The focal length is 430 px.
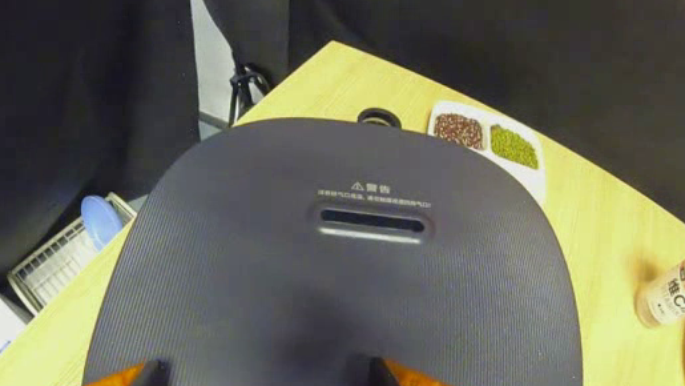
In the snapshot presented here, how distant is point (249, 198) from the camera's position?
0.210 metres

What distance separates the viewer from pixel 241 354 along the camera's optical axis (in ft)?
0.522

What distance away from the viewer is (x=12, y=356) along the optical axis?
0.912 feet

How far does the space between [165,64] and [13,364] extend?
2.711ft

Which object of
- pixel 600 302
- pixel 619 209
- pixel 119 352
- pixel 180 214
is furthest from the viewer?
pixel 619 209

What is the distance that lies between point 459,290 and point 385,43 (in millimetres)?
624

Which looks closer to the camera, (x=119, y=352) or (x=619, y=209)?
(x=119, y=352)

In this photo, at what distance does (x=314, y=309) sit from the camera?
17.8 centimetres

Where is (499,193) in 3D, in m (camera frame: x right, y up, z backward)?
(0.093, 0.000, -0.238)

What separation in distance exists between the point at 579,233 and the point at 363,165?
371mm

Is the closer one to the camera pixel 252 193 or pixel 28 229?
pixel 252 193

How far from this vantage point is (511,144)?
54.8 centimetres

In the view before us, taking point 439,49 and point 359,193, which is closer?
point 359,193

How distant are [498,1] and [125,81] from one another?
0.744 m

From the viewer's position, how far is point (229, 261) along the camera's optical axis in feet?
0.610

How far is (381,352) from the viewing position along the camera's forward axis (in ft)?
0.557

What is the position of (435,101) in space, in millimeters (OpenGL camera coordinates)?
(142, 152, -612)

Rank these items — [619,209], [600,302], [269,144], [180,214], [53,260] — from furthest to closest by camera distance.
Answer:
[53,260] → [619,209] → [600,302] → [269,144] → [180,214]

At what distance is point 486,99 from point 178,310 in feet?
2.139

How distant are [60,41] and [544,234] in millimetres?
747

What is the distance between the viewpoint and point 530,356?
0.578 feet

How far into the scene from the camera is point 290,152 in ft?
0.766

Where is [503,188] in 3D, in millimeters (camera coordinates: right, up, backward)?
(97, 3, -241)
